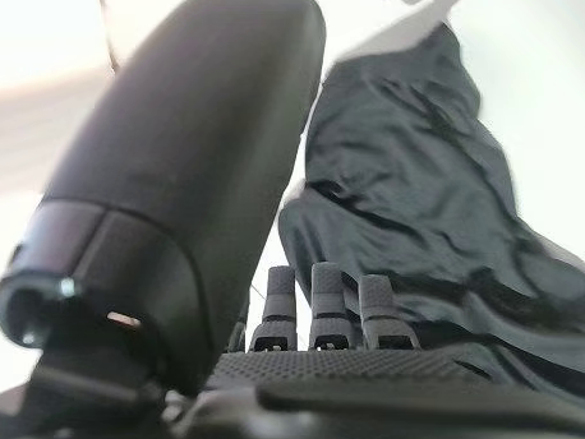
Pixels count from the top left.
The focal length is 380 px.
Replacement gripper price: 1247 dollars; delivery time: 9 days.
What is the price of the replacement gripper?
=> 1247 dollars
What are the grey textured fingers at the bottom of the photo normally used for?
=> Gripping objects
From point column 388, row 211, how far is the dark cloth at column 440, row 202, in cm?
=> About 6.9 cm apart.
How far is point column 425, row 91 away from point column 365, row 178, in cm?
=> Around 12.4 cm.
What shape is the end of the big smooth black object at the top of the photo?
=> Rounded
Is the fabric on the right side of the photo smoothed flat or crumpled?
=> Crumpled
